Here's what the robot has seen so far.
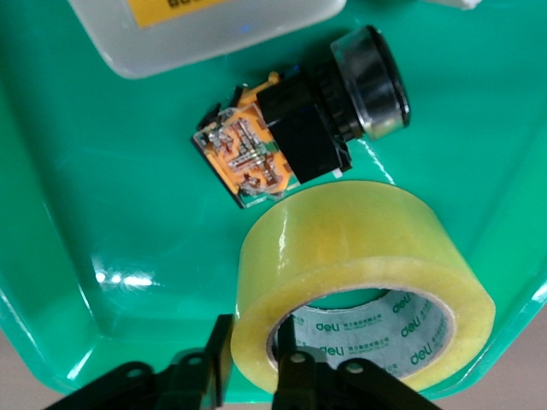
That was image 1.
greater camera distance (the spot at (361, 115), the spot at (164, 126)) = the spot at (164, 126)
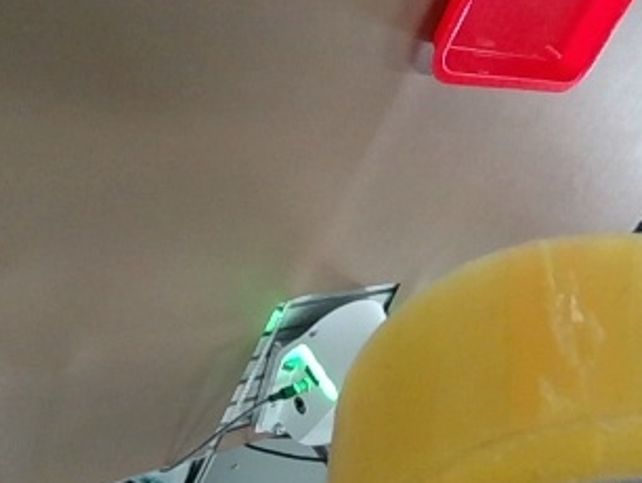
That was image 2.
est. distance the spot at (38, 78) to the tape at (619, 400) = 540 mm
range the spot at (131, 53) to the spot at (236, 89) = 104 mm
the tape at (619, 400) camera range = 106 mm
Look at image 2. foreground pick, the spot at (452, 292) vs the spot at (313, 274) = the spot at (452, 292)
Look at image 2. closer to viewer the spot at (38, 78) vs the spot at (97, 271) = the spot at (38, 78)
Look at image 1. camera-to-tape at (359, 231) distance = 122 mm
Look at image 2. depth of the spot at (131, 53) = 604 mm
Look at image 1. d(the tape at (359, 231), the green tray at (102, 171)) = 109 mm
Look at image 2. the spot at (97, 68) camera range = 596 mm
